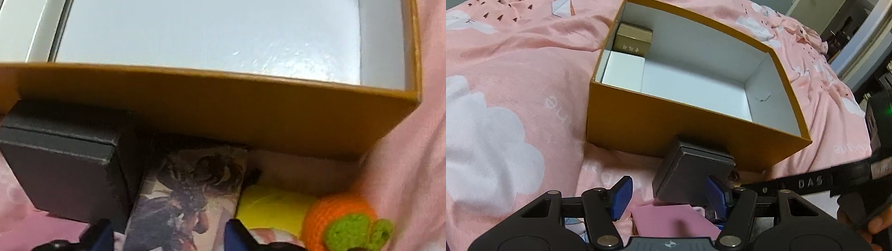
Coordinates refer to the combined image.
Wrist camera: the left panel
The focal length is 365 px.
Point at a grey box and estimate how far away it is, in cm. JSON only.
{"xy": [64, 168], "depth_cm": 18.1}
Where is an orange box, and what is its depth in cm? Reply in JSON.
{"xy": [201, 101], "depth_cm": 14.7}
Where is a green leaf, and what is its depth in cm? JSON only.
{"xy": [345, 222], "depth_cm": 14.9}
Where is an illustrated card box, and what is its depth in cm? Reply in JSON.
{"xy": [186, 212], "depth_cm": 20.4}
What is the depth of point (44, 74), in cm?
14.9
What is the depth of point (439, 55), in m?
0.150
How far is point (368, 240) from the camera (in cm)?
14.5
